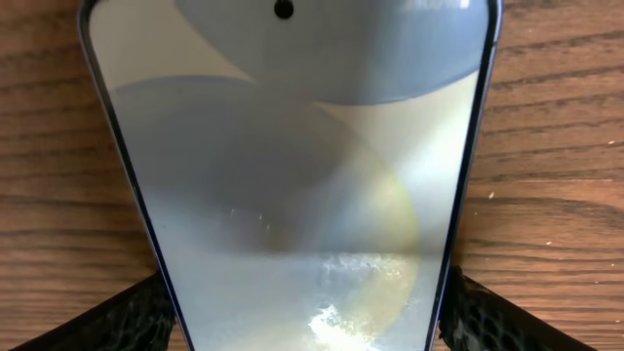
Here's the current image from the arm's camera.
Of pixel (34,210) and pixel (215,106), the camera is farther from pixel (34,210).
From the lens, pixel (436,181) is about 67 millimetres away.
Pixel (583,77) and pixel (34,210) are 138 millimetres apart.
When pixel (143,261) and pixel (583,77) are compared by camera distance, the farther is pixel (143,261).
